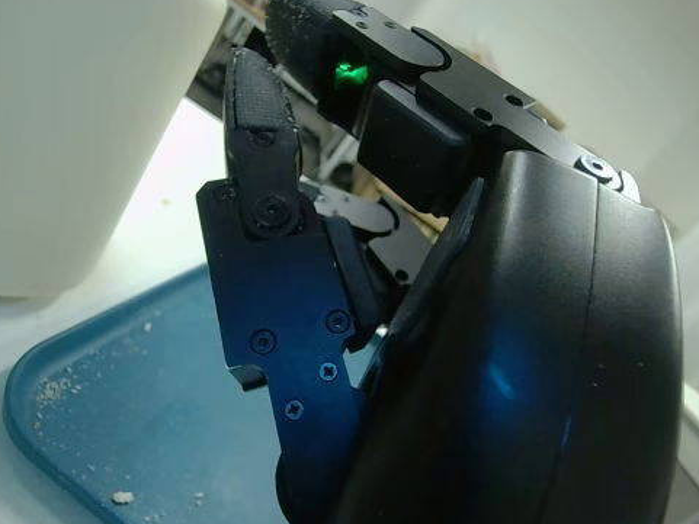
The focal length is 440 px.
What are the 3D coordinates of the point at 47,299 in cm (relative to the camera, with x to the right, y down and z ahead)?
(-12.2, 1.5, 18.2)

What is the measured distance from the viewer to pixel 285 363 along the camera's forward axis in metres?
0.072

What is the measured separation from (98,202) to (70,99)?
0.040 m

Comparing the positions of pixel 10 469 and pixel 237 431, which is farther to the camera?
pixel 237 431

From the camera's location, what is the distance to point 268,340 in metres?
0.073

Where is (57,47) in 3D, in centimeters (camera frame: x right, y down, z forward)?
(-8.5, -6.3, 12.9)

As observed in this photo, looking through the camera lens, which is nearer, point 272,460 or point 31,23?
point 31,23

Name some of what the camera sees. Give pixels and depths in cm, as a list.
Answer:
- toaster wall (21, 99): 13.4 cm

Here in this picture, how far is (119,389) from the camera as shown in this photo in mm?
168

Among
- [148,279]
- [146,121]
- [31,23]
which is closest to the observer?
[31,23]

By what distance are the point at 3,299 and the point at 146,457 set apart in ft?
0.269

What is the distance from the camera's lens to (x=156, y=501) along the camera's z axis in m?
0.145

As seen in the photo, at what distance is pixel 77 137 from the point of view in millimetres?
147

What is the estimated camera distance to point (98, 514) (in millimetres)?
131

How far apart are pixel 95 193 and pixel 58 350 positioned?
5.7cm

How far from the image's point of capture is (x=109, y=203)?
6.69 inches

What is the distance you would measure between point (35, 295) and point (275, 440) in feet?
0.367

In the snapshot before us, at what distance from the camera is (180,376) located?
190mm
